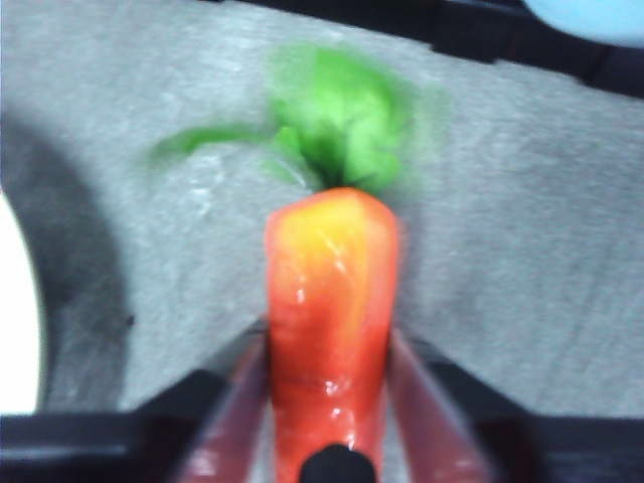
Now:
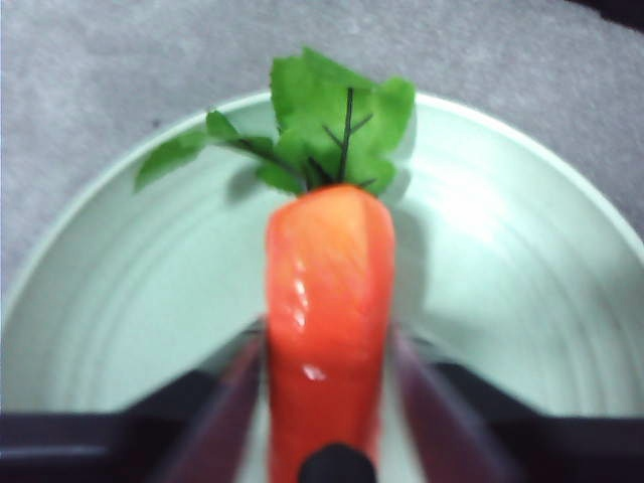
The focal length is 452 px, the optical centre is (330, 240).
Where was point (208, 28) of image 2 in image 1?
out of view
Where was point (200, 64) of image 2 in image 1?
out of view
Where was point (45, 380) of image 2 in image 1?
out of view
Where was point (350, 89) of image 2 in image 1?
moved
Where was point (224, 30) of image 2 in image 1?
out of view
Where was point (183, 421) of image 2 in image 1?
on the gripper
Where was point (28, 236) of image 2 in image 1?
out of view
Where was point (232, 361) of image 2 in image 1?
on the gripper
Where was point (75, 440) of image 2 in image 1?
on the gripper
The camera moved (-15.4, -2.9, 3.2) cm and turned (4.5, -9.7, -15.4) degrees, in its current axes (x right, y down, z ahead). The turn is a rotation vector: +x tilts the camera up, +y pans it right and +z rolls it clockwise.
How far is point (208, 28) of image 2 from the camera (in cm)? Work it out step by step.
In image 1: out of view, so can't triangulate
Estimated depth ~ 20.3 cm
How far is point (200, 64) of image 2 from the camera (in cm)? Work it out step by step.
In image 1: out of view, so can't triangulate
Estimated depth ~ 19.7 cm
